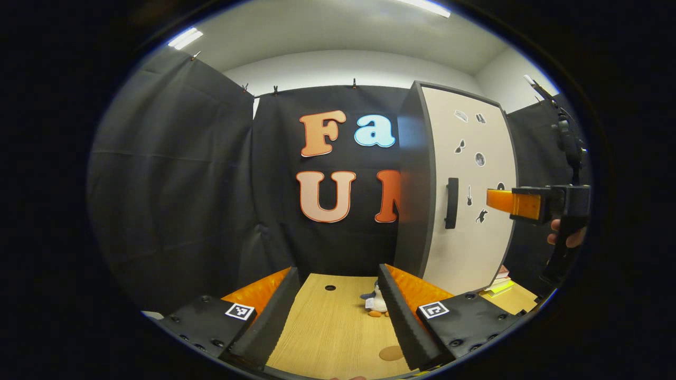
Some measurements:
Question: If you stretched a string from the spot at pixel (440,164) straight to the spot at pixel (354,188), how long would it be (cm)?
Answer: 55.7 cm

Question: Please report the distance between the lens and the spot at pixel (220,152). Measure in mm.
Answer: 688 mm

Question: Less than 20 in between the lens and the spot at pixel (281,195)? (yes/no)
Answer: no

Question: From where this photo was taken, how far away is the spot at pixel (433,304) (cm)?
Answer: 6.5 cm

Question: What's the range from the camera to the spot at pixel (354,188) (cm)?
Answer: 91.0 cm

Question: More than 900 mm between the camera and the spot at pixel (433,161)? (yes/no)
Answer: no

